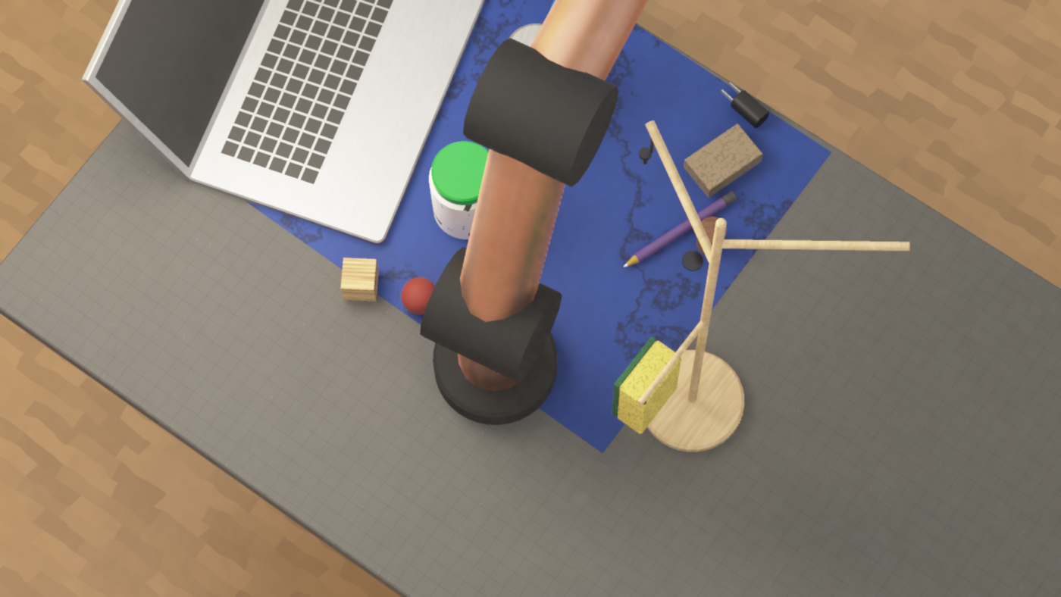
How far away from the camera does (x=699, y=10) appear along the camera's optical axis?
3.660 meters

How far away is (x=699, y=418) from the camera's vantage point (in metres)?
2.500

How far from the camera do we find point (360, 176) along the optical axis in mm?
2603

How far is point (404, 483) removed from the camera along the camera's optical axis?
8.188ft

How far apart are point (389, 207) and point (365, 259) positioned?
7.7cm

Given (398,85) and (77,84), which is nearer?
(398,85)

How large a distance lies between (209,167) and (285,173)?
0.084 metres

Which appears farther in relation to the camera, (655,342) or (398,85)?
(398,85)

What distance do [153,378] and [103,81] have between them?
0.324 meters

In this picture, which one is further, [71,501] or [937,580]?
[71,501]

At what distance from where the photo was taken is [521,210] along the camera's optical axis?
7.258 ft

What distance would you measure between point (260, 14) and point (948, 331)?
33.15 inches

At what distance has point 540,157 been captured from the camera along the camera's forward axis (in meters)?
2.136

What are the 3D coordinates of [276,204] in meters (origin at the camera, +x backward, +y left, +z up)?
(-2.593, 0.278, 0.102)

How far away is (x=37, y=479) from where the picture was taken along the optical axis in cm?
341.8

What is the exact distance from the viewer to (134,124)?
8.236 feet

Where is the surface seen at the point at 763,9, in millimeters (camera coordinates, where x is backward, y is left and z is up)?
(-3659, -360, 447)
